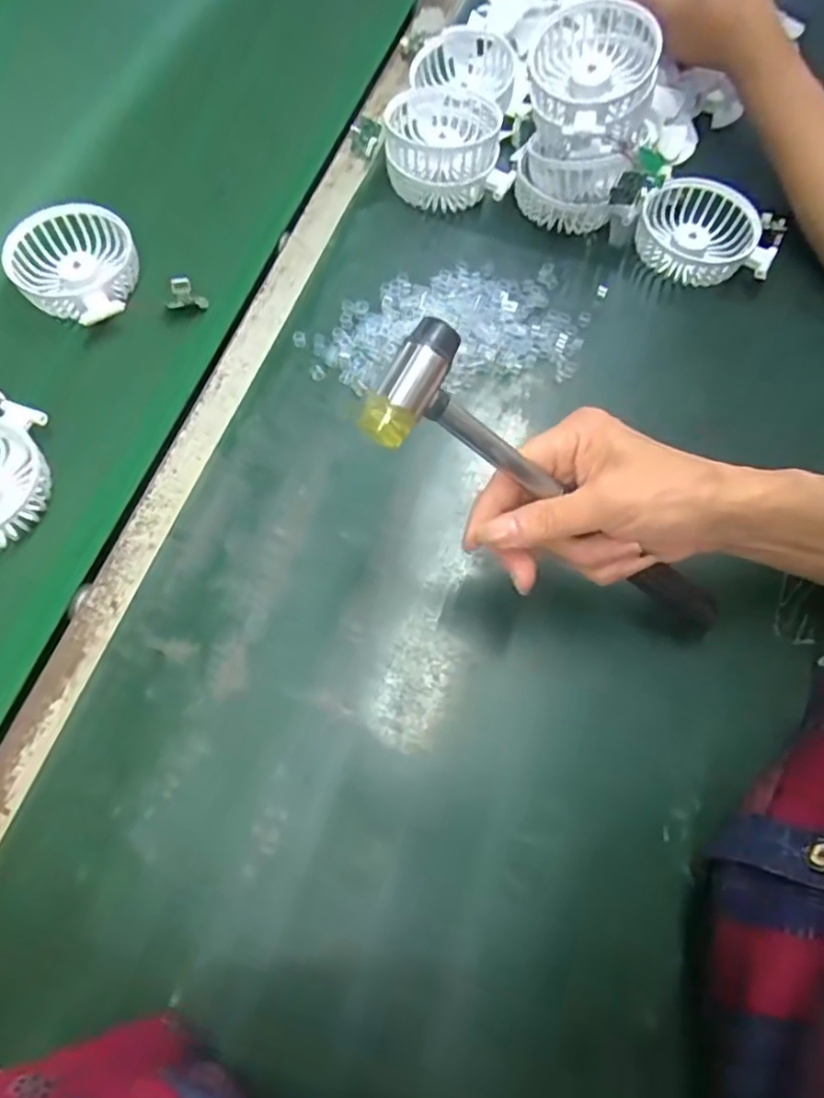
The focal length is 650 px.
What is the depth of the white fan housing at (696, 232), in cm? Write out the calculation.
Opposite edges: (634, 249), (777, 249)
Physical span: about 11.3 cm
Span in the image = 777 - 634 = 143 px
Depth = focal length * physical span / span in the image = 650 * 11.3 / 143 = 51.4 cm
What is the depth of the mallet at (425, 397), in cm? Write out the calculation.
Opposite edges: (376, 383), (715, 608)
Physical span: about 21.8 cm
Span in the image = sqrt((715 - 376)^2 + (608 - 383)^2) = 407 px
Depth = focal length * physical span / span in the image = 650 * 21.8 / 407 = 34.8 cm
